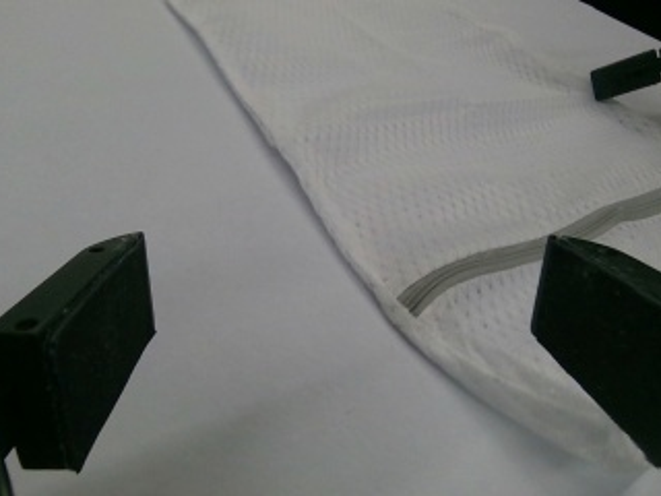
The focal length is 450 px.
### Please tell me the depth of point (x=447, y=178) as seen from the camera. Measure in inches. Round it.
It's roughly 10 inches from the lens.

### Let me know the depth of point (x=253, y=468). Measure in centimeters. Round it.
14 centimeters or so.

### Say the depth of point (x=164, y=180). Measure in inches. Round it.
Maybe 8 inches.

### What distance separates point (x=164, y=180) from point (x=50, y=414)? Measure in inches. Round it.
Roughly 6 inches.

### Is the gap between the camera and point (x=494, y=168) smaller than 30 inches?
yes

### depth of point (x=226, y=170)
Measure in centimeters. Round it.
23 centimeters or so.

